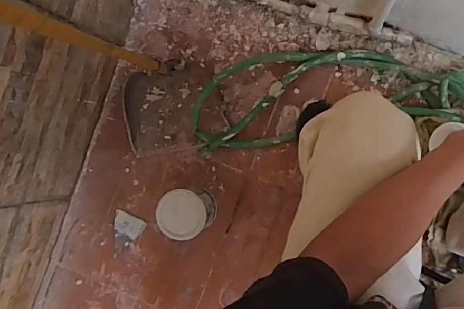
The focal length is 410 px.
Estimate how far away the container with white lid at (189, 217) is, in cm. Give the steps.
Edges: (155, 214), (216, 214)
True span: about 14.4 cm
Span in the image = 216 - 155 = 61 px
Distance = focal length * true span / span in the image = 410 * 14.4 / 61 = 96.8 cm
